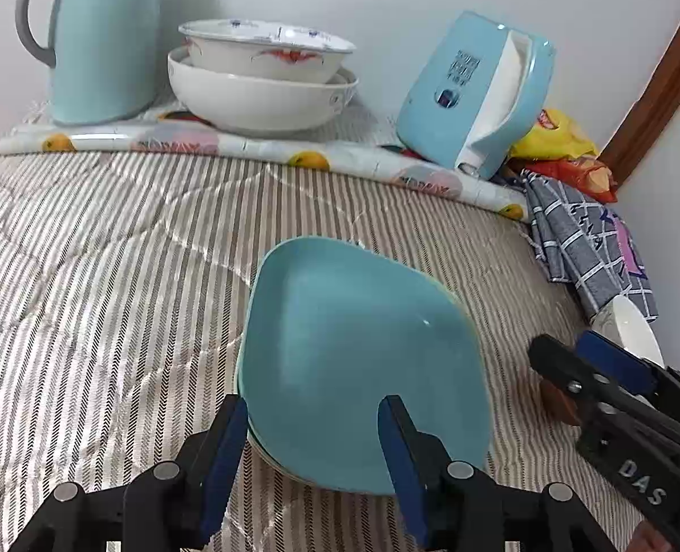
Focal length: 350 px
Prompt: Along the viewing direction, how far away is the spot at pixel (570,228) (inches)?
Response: The depth is 13.1 in.

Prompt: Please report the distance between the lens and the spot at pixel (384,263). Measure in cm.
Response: Approximately 22.2 cm.

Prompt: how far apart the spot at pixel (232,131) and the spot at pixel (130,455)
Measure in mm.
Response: The distance is about 274 mm.

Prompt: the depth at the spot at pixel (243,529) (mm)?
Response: 136 mm, roughly.

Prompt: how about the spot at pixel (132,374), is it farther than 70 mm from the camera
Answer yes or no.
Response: yes

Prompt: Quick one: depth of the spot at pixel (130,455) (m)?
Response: Depth: 0.139 m.

